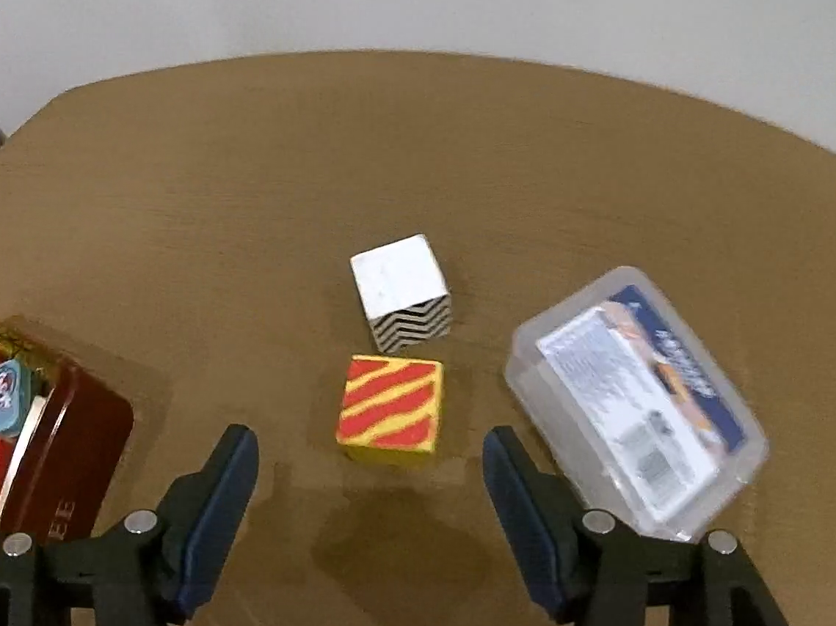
<question>If air were blown at the tan cloth at 170,226 from the photo's middle outward, which way would the tan cloth at 170,226 be pushed, left or right?</question>
<answer>left</answer>
<question>If the image centre were the origin and the x-axis pointed right, would the tan cloth at 170,226's x value be negative or positive?</question>
<answer>negative</answer>
